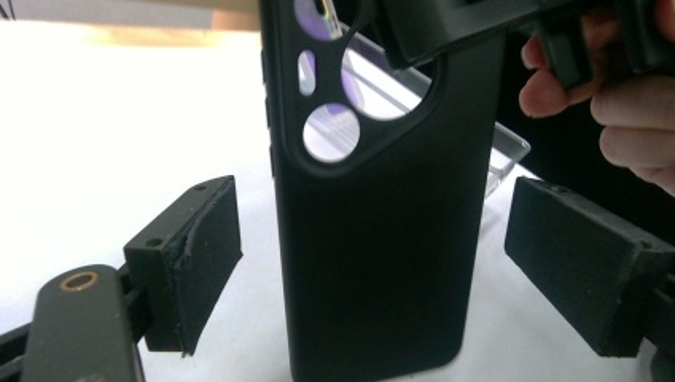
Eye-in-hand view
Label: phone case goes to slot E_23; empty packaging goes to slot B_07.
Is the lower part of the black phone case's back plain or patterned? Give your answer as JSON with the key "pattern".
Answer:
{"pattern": "plain"}
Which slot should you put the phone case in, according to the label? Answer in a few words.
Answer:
Slot E_23
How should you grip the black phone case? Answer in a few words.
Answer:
Gently, by its side edges
Looking at this photo, what's the depth of the case at <382, 239>? Use mm. Use a full sentence.
Answer:
The distance between the camera and the case at <382, 239> comes out to 120 millimetres.
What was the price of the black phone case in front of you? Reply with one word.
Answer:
Unknown
